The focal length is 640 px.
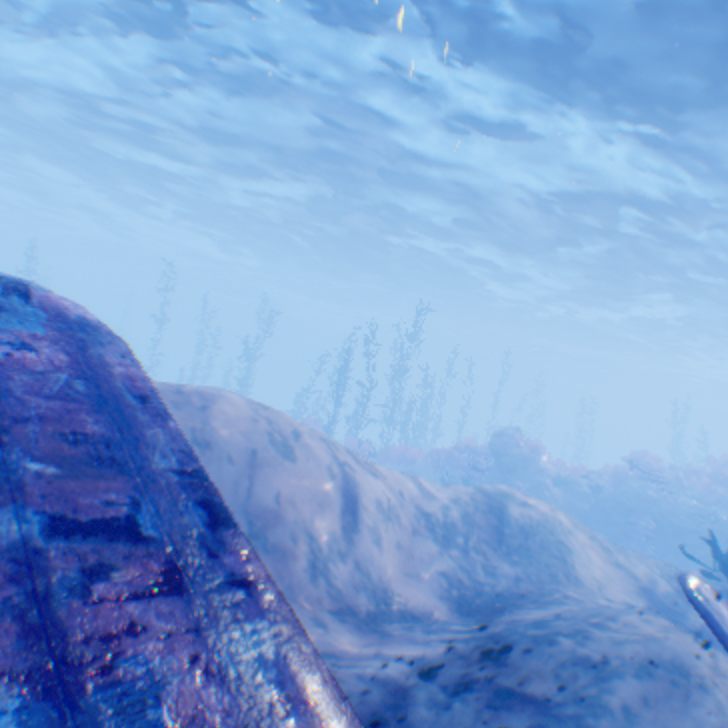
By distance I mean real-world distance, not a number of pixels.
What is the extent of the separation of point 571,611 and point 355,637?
2229 mm

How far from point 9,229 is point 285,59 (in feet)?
218

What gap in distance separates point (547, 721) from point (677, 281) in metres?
30.7

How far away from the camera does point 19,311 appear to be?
4701mm

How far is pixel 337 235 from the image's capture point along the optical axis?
3918 centimetres

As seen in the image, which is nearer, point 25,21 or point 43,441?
point 43,441

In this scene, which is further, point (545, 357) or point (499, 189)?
point (545, 357)

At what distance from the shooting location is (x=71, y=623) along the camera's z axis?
3.39m

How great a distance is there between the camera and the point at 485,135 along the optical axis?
20.3 meters

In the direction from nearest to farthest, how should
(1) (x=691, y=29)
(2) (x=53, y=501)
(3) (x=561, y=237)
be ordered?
(2) (x=53, y=501) < (1) (x=691, y=29) < (3) (x=561, y=237)

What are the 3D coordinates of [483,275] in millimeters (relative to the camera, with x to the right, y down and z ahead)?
(7805, -5764, 40153)

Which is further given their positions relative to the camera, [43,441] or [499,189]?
[499,189]

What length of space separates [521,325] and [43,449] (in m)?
54.5

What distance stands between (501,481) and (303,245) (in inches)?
1034

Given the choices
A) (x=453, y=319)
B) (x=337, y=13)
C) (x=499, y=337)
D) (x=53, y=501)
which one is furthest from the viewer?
(x=499, y=337)

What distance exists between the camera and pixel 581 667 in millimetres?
5233

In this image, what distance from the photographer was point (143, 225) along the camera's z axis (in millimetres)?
51911

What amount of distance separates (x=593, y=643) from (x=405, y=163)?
2162cm

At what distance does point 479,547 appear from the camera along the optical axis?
29.4 ft

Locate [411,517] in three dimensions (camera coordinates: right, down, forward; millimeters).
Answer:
(700, 2086, 8871)

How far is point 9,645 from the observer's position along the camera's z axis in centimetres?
313

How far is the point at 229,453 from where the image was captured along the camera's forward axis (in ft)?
24.4

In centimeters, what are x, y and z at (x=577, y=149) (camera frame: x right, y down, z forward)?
(685, -687, 1949)
